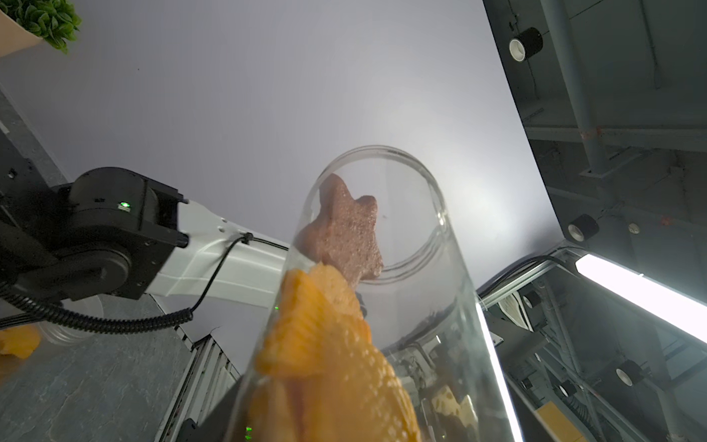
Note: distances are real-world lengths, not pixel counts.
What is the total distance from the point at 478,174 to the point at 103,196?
2.556ft

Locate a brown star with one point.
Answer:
[344, 234]

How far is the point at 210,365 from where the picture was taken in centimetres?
77.9

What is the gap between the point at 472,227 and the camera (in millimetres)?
860

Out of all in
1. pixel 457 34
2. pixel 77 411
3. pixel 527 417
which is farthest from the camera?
pixel 457 34

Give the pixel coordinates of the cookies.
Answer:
(332, 395)

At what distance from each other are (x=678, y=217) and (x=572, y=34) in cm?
145.3

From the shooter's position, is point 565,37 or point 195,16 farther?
point 565,37

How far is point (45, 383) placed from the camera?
0.434 metres

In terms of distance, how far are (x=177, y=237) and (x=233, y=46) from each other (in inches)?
22.46

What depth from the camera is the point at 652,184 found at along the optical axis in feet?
7.381

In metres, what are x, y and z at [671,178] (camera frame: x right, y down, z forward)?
(2.159, -0.277, 2.234)

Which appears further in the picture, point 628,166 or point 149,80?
point 628,166

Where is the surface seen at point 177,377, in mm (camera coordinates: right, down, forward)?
(-329, 271, 661)

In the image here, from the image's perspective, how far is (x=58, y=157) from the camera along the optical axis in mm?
623

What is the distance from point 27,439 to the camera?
39.3 cm

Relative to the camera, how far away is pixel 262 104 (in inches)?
27.83

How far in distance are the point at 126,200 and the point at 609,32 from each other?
115.33 inches

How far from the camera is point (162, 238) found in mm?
222
